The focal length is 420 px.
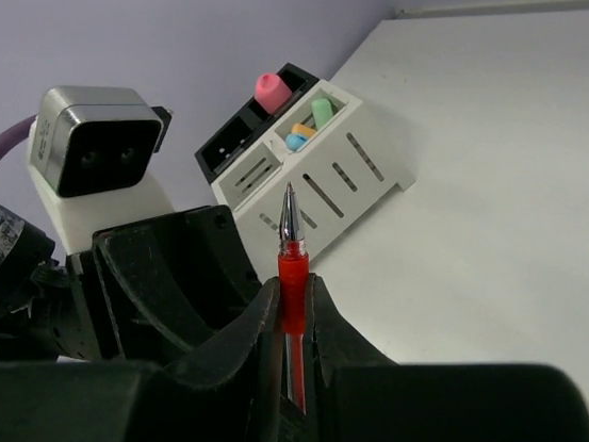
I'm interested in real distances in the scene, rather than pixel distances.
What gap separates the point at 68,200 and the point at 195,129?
1.786 ft

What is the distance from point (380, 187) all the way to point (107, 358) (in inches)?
14.40

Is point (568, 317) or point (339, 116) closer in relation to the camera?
point (568, 317)

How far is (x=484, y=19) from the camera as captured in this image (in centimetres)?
60.7

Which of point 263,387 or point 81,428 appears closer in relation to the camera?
point 81,428

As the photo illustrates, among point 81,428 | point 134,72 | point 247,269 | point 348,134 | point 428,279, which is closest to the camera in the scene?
point 81,428

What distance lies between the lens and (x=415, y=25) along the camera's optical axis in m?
0.715

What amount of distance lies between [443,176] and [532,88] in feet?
0.468

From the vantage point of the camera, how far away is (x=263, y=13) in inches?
27.59

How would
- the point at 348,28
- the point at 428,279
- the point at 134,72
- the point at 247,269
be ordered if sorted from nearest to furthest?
the point at 247,269 < the point at 428,279 < the point at 134,72 < the point at 348,28

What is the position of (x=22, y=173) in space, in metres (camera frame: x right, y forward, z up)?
(-0.386, 0.611, 0.068)

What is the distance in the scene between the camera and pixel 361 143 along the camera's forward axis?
0.447m

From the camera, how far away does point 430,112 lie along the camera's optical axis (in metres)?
0.556

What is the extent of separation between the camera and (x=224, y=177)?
51.3 centimetres

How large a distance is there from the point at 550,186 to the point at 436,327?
17.2 centimetres

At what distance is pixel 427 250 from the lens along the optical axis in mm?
428

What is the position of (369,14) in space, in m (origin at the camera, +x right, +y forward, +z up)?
(0.141, 0.795, 0.389)

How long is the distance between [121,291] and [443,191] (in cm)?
38.0

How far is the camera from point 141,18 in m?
0.619

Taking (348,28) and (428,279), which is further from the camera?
(348,28)

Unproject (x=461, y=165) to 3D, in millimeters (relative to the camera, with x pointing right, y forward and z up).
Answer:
(189, 469, 62)

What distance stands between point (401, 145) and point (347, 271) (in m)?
0.191

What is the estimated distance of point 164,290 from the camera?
0.171 meters
